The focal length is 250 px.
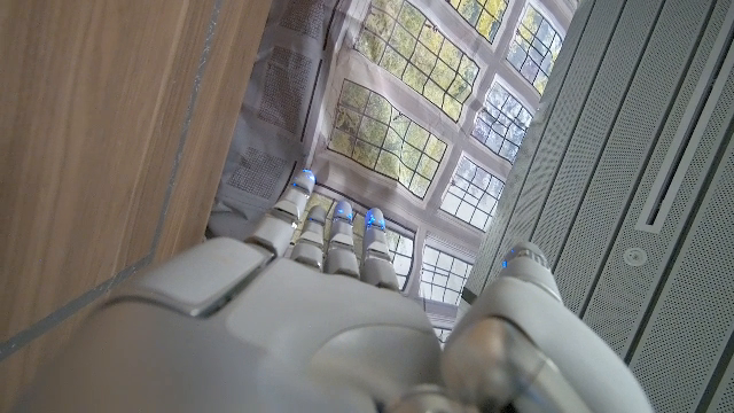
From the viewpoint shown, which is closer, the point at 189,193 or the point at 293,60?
the point at 189,193

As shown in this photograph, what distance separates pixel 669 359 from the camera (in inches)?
35.30

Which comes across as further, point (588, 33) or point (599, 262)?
point (588, 33)

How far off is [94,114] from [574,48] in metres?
2.268

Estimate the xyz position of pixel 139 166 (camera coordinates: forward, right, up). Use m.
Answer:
(0.305, -0.278, 0.054)

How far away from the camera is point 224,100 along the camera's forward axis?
50.6 cm

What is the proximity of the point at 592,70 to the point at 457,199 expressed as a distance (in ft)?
4.619

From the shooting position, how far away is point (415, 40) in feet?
2.105

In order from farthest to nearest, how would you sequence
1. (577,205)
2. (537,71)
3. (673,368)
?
(577,205) → (673,368) → (537,71)

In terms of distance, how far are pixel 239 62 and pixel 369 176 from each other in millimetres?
358

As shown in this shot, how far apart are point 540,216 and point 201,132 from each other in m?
1.690

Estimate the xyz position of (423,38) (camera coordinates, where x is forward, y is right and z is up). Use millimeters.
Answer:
(649, 133, 416)

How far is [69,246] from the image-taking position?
24.1 centimetres

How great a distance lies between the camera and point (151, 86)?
284 millimetres

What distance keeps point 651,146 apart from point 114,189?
1742 millimetres

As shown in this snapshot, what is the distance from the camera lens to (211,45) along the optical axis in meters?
0.387

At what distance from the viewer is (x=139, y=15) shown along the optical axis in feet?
0.776

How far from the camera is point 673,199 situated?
1001 millimetres

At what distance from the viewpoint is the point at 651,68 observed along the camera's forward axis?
1.202 meters

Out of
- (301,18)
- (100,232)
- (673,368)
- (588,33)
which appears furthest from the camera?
(588,33)

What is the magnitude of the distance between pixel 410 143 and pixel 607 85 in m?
1.418

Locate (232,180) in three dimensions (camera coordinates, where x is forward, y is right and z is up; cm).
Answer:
(65.0, -35.5, 8.2)

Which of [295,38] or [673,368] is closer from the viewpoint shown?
[295,38]
